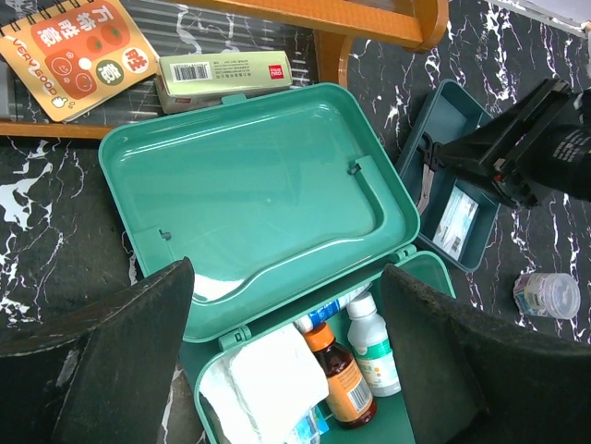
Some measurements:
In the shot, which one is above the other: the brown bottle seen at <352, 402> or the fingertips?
The fingertips appear above the brown bottle seen at <352, 402> in the shot.
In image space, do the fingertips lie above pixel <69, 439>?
Yes.
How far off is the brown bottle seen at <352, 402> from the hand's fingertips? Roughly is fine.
roughly 0.24 meters
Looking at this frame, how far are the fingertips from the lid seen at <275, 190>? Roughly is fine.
0.15 meters in a straight line.
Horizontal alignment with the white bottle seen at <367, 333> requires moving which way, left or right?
Right.
